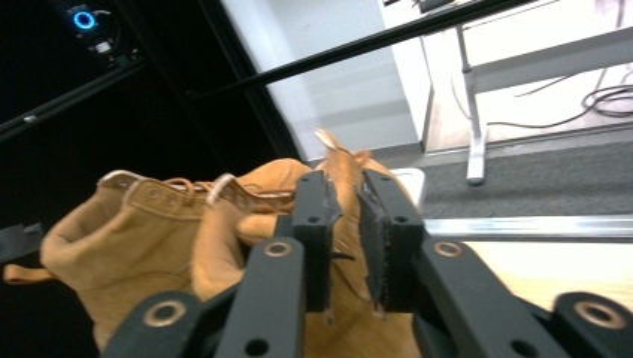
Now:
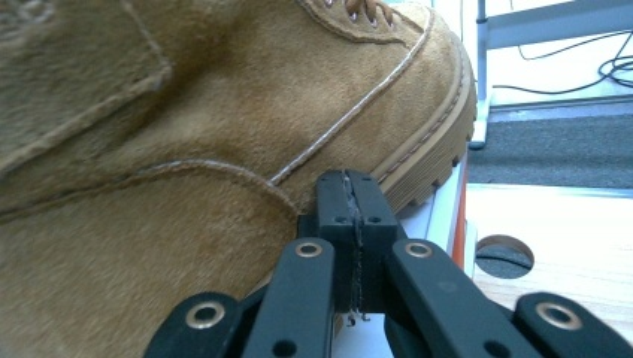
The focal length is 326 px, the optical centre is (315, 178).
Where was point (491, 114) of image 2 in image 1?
[488, 150]
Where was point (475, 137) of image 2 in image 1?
[472, 175]
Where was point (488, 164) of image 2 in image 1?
[489, 199]
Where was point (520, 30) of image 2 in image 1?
[502, 76]
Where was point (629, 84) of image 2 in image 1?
[612, 114]
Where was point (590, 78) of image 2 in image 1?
[575, 111]
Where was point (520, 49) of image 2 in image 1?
[509, 87]
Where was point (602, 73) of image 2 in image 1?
[586, 106]
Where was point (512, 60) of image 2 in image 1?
[503, 98]
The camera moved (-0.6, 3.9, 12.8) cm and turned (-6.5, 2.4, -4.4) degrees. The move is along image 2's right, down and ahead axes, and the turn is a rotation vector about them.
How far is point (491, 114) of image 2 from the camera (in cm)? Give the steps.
In image 1: (488, 150)
Lens distortion: small
With the camera's turn undone = (488, 150) rotated by (6.5, -2.4, 4.4) degrees = (476, 126)
Disparity in x = 476 - 491 = -15 px
Pixels from centre = 476 - 315 = 161 px
Depth = (focal length × move right - pixels from centre × move ahead) / disparity = (326 × (-0.6) - 161 × 12.8) / (-15) = (-195.6 - 2060.8) / (-15) = -2256.4 / (-15) = 150.4 cm
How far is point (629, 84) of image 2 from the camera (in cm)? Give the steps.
In image 1: (612, 114)
Lens distortion: small
With the camera's turn undone = (612, 114) rotated by (6.5, -2.4, 4.4) degrees = (600, 100)
Disparity in x = 600 - 629 = -29 px
Pixels from centre = 600 - 315 = 285 px
Depth = (focal length × move right - pixels from centre × move ahead) / disparity = (326 × (-0.6) - 285 × 12.8) / (-29) = (-195.6 - 3648) / (-29) = -3843.6 / (-29) = 132.5 cm
